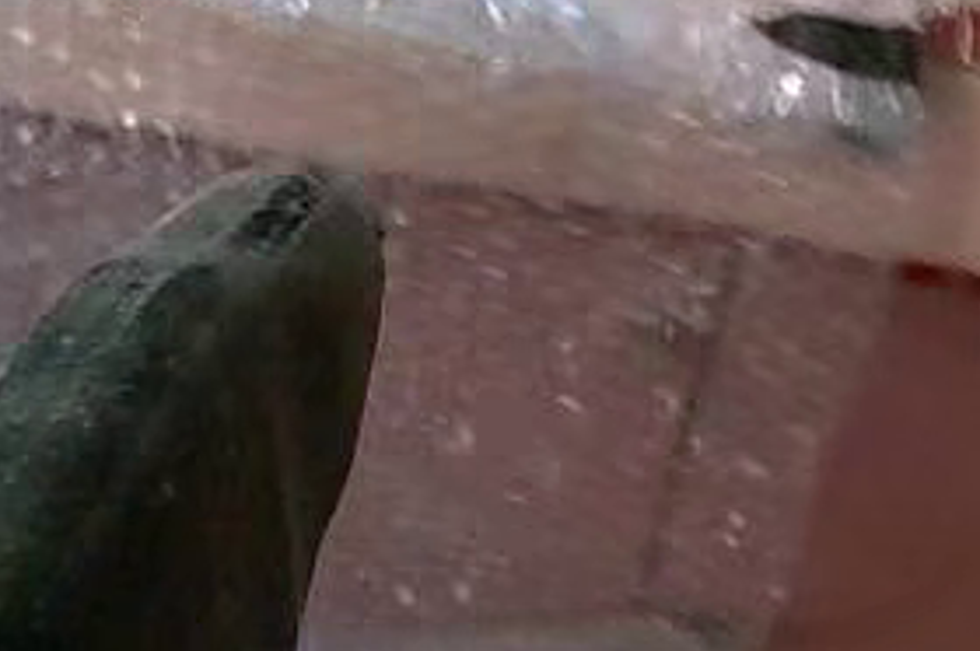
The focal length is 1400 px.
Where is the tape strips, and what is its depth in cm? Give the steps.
Position in the image: (848, 47)
Edge pixels: (762, 32), (921, 59)
Span in pixels = sqrt((921 - 762)^2 + (59 - 32)^2) = 161 px
Actual span ≈ 4.2 cm
Distance from the camera = focal length * actual span / span in pixels = 1400 * 4.2 / 161 = 36.5 cm
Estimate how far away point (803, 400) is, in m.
0.41
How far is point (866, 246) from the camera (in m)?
0.38
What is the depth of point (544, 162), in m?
0.36
